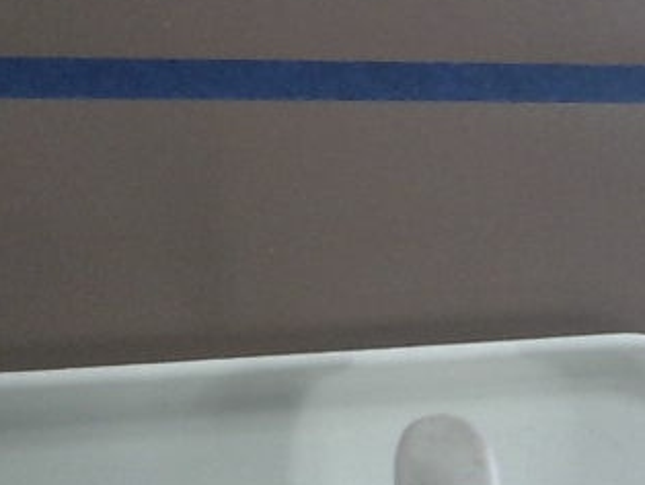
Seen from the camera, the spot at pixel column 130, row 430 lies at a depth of 205 millimeters.
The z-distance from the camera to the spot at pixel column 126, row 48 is 223 millimeters.
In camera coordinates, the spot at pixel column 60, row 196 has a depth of 215 millimeters.
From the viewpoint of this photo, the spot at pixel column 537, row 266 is 220 millimeters away.
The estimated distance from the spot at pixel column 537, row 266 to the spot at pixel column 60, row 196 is 109 millimeters.
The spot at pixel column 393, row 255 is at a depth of 218 millimeters.
